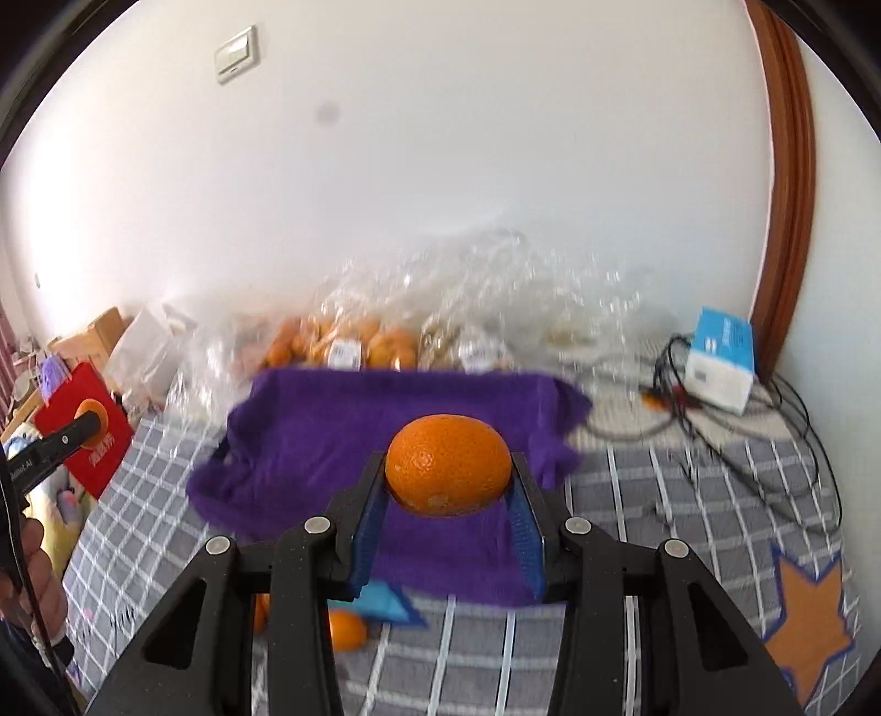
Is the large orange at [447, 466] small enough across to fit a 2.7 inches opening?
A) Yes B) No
A
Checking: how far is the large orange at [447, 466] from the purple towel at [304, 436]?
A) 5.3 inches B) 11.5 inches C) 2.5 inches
B
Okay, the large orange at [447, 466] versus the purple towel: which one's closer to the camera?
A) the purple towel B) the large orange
B
